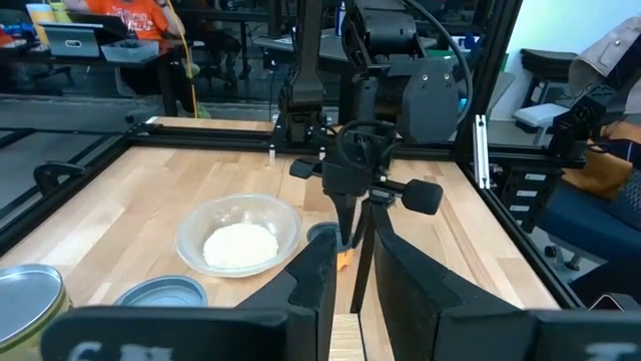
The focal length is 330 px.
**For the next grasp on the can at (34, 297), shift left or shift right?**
left

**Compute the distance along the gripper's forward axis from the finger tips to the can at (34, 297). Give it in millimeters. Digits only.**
76

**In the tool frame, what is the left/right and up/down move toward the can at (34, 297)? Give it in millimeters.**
200 to the left; 87 down

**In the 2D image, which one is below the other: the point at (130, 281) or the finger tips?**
the point at (130, 281)

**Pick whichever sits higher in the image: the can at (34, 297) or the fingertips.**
the fingertips

